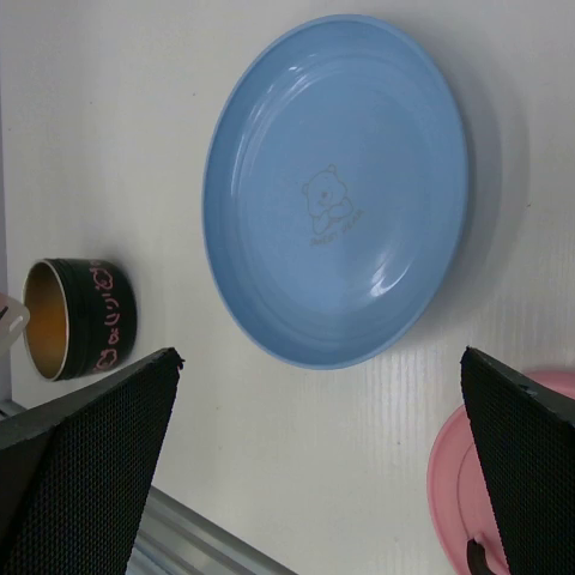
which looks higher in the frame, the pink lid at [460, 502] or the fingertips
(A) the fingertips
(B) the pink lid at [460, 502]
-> (A) the fingertips
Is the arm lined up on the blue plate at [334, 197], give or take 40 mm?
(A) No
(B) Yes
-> (A) No
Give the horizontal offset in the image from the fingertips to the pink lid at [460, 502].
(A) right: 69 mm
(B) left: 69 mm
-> (A) right: 69 mm
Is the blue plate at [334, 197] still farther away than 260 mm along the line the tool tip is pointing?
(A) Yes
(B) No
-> (B) No
